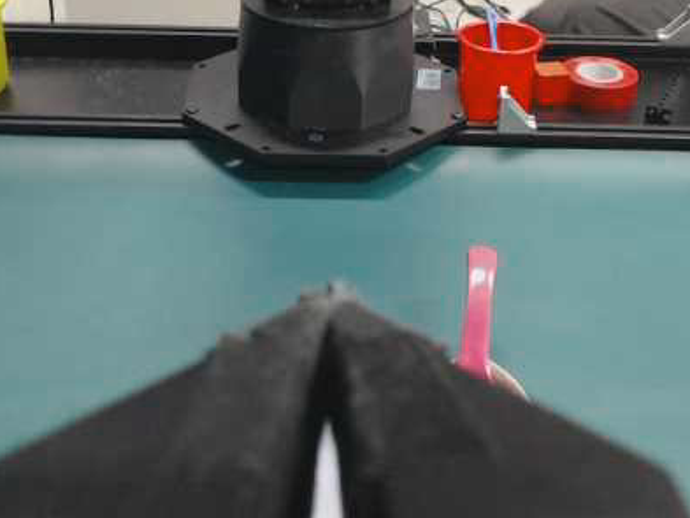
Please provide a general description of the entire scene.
A teal work surface lies in front of a black robotic base mounted on a dark plate. Several items, including bright red ones, rest along the dark rail at the back, while a pink utensil stands in a partly hidden round object nearer the camera. Dark, blurred gripper fingers occupy the lower foreground.
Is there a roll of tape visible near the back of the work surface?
Yes, a roll of tape is visible there.
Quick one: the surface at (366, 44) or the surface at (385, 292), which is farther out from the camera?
the surface at (366, 44)
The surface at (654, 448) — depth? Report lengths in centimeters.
56.4 centimetres
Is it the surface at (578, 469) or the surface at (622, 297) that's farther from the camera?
the surface at (622, 297)
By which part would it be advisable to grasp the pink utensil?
By its upright handle, gently.
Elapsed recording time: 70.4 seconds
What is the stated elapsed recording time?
The stated elapsed recording time is 70.4 seconds.
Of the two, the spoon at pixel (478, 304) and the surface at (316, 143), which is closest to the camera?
the spoon at pixel (478, 304)
